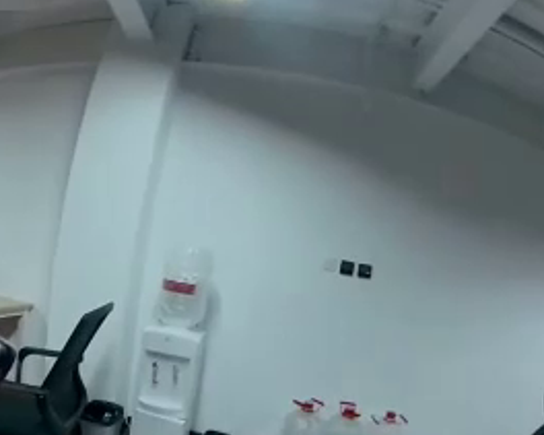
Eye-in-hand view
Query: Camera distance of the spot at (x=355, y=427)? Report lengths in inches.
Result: Looks like 68 inches.
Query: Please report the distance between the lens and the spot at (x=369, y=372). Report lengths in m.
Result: It's roughly 2.03 meters from the lens.
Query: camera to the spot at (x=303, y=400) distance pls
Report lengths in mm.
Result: Looks like 1971 millimeters.
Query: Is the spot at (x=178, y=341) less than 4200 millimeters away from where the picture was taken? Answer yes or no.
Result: Yes.
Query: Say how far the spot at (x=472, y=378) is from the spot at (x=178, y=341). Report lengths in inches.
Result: Roughly 87 inches.
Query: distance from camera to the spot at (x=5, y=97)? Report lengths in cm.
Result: The camera is 233 centimeters from the spot at (x=5, y=97).
